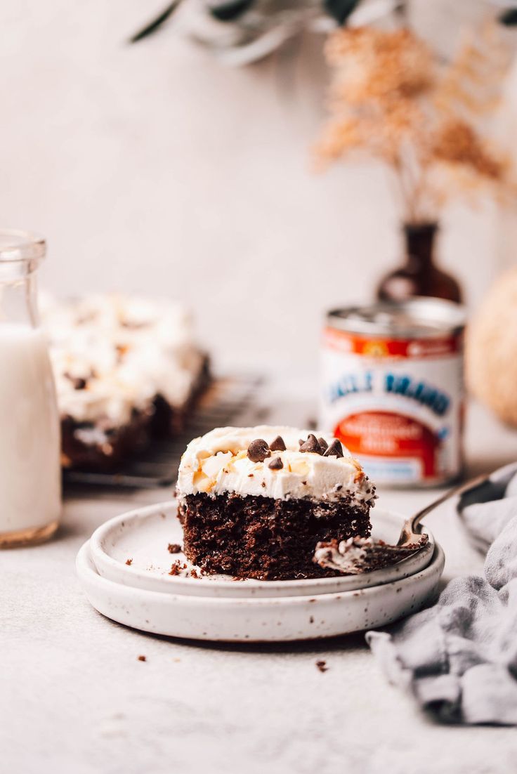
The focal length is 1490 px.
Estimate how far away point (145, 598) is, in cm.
60.8
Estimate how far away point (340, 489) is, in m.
0.634
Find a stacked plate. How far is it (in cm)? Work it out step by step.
Location: (250, 602)
Edges: (80, 577), (430, 599)
Size in pixels = sqrt((430 - 80)^2 + (599 - 577)^2) = 351 px
Actual size ≈ 14.3 cm
Depth = focal length * actual size / size in pixels = 1490 * 14.3 / 351 = 60.7 cm
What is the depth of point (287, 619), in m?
0.600
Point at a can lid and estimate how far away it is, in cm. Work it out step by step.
Location: (402, 318)
Edges: (327, 319), (465, 317)
Size in pixels = sqrt((465 - 327)^2 + (319 - 317)^2) = 138 px
Actual size ≈ 8.1 cm
Depth = focal length * actual size / size in pixels = 1490 * 8.1 / 138 = 87.5 cm
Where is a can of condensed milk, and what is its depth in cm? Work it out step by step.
Location: (396, 388)
Edges: (382, 303), (411, 485)
Size in pixels = sqrt((411 - 382)^2 + (485 - 303)^2) = 184 px
Actual size ≈ 10.3 cm
Depth = focal length * actual size / size in pixels = 1490 * 10.3 / 184 = 83.4 cm
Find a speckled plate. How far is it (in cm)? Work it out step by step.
Location: (259, 609)
Edges: (95, 607), (435, 594)
Size in pixels = sqrt((435 - 95)^2 + (607 - 594)^2) = 340 px
Actual size ≈ 13.8 cm
Depth = focal length * actual size / size in pixels = 1490 * 13.8 / 340 = 60.5 cm
